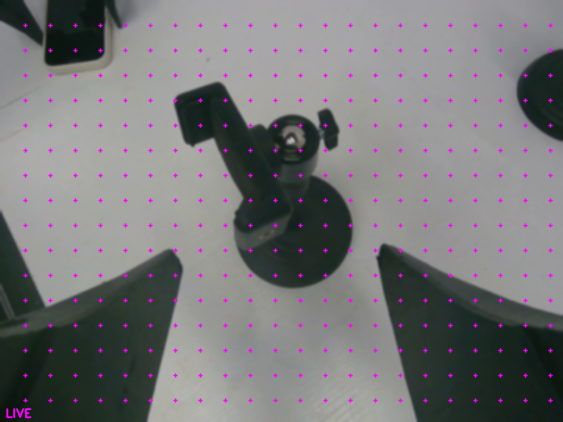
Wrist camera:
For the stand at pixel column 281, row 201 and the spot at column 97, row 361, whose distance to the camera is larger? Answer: The stand at pixel column 281, row 201
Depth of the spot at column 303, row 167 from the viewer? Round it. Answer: 17 cm
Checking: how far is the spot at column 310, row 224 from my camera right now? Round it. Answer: 32 cm
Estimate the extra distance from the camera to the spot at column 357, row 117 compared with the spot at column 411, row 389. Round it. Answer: 26 cm
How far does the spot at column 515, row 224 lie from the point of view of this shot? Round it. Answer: 33 cm
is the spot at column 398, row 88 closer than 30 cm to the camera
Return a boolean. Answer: False
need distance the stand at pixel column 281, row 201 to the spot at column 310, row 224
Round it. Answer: 18 cm
